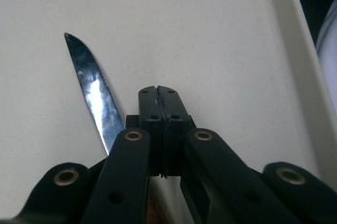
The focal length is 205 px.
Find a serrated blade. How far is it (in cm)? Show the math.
Pixel: (96, 92)
Edges: (82, 94), (106, 85)
Size in pixels = √((106 - 82)² + (94 - 85)²) = 26 px
Physical size ≈ 1.5 cm
Distance from the camera = focal length · physical size / size in pixels = 205 · 1.5 / 26 = 11.8 cm
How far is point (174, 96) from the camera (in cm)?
9.7
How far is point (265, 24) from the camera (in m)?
0.119
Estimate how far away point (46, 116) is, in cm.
11.8
